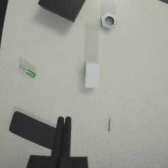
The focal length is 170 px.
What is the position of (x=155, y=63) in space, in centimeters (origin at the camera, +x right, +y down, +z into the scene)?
(17.3, -4.8, 37.6)

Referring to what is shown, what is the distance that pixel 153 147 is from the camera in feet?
1.46

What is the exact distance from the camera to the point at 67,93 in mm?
388

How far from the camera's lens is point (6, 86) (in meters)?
0.38

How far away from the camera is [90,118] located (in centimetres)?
40.9

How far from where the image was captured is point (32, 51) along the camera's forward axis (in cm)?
35.8

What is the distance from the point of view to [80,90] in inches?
15.26

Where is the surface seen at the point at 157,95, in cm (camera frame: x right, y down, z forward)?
(18.9, 3.1, 40.0)

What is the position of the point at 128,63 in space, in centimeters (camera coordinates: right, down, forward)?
(10.3, -4.7, 37.4)

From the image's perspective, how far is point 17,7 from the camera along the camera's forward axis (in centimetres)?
32.8

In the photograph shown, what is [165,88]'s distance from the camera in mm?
395

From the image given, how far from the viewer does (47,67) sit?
1.213 ft
